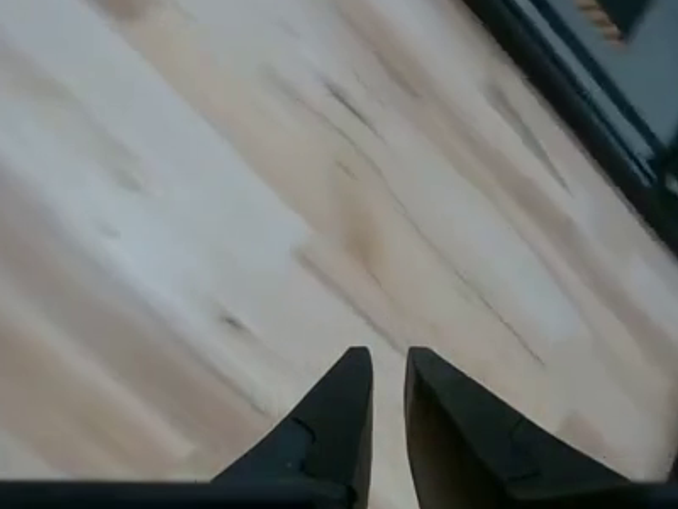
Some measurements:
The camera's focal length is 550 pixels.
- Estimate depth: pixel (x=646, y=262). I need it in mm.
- 458 mm.
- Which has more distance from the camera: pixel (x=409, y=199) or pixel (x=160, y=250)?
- Pixel (x=409, y=199).
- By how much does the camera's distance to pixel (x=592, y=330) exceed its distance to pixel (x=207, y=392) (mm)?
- 132 mm.
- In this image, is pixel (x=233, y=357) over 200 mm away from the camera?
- Yes.
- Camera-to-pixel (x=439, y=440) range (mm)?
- 81 mm.
